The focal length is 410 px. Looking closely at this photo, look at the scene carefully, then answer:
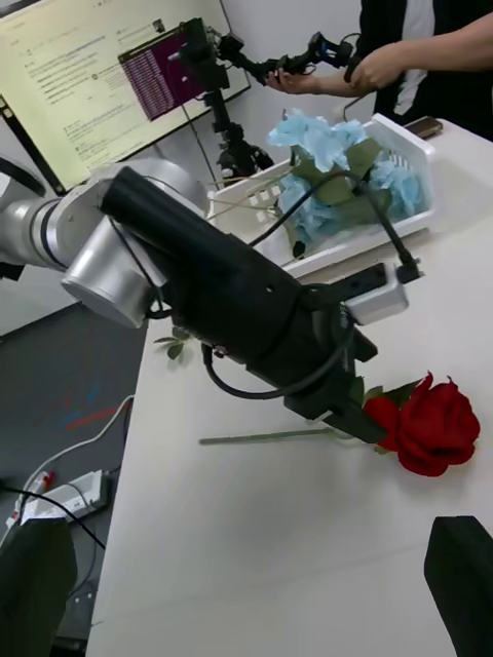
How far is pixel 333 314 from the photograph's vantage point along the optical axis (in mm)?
302

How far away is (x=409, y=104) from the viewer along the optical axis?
111.6 centimetres

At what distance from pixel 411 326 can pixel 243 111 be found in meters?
1.963

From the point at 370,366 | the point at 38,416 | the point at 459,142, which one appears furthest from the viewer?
the point at 38,416

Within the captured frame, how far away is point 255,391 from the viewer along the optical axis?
1.781 feet

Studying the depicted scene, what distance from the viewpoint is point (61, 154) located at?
1.690 m

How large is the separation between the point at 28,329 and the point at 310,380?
296.4cm

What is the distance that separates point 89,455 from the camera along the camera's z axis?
5.496 ft

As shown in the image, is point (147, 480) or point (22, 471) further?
point (22, 471)

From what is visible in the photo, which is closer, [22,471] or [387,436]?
[387,436]

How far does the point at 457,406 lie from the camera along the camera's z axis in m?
0.360

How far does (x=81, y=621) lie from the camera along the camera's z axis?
1.171 meters

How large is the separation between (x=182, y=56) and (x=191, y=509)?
96.3 cm

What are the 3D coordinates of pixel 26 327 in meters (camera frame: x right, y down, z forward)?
(-1.530, -0.014, 2.855)

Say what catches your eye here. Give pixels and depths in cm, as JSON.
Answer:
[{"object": "monitor", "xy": [112, 82], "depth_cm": 166.2}]

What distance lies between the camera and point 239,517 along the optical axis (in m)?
0.422

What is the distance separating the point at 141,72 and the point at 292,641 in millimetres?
1981

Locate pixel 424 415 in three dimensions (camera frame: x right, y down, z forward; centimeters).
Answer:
(16.5, 7.7, 36.1)
